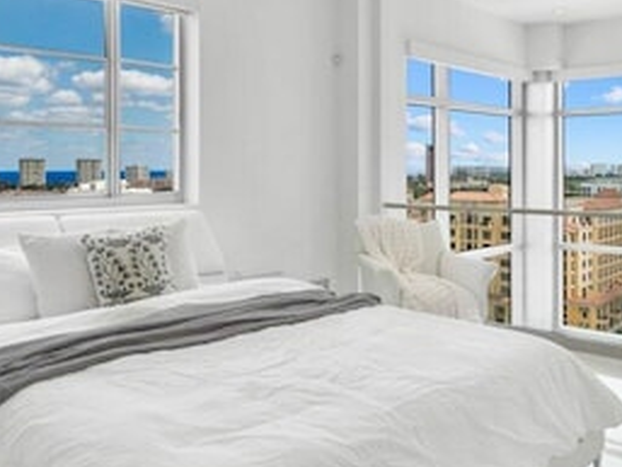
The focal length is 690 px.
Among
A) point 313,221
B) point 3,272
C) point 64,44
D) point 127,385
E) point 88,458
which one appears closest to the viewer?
point 88,458

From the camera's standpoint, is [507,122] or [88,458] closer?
[88,458]

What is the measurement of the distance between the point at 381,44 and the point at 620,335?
2591 mm

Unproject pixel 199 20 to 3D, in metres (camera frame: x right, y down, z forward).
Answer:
(-0.72, -1.37, 4.28)

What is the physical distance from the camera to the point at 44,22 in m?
3.62

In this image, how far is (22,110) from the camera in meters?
3.56

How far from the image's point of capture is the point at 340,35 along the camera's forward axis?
530 centimetres

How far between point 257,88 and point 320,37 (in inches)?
31.7

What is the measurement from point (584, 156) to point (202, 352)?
247 inches

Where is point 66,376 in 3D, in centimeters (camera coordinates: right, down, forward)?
(-74, 42, 207)

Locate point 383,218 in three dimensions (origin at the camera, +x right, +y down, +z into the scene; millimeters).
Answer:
(476, -119, 4864)

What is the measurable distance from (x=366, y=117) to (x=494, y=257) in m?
2.62

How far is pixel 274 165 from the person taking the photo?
4.87 metres

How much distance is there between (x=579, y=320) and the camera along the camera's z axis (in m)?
5.36

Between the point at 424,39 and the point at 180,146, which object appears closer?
the point at 180,146

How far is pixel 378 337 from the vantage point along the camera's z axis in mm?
2650

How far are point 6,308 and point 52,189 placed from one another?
3.20ft

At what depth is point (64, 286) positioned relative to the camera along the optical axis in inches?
117

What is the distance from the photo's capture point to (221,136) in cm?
447

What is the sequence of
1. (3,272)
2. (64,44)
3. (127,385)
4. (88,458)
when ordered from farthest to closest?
(64,44), (3,272), (127,385), (88,458)

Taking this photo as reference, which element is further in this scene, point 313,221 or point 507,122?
point 507,122

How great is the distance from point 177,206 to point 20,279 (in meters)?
1.42

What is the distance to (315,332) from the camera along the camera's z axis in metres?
2.69
